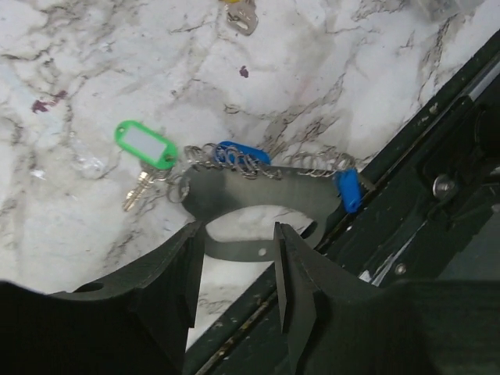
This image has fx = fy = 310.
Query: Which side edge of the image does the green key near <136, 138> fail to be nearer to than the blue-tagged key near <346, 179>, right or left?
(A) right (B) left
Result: A
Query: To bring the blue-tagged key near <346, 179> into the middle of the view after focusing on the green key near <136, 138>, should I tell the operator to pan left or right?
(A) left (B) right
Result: B
